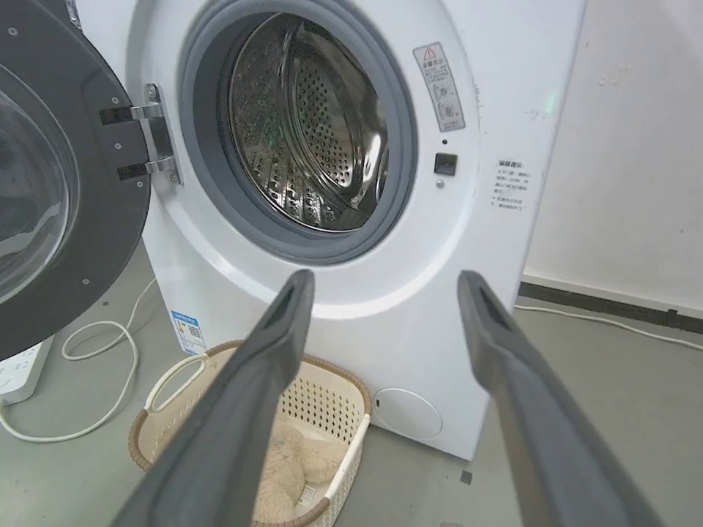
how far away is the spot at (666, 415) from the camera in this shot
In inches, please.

The depth is 24.5 inches.

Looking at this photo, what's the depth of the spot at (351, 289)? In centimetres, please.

The spot at (351, 289) sits about 50.5 centimetres away.

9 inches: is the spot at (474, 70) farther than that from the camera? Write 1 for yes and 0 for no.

1

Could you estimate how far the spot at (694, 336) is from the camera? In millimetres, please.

785 millimetres or so.

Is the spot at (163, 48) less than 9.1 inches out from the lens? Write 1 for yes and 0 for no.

0

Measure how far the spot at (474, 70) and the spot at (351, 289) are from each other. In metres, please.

The distance is about 0.307 metres.

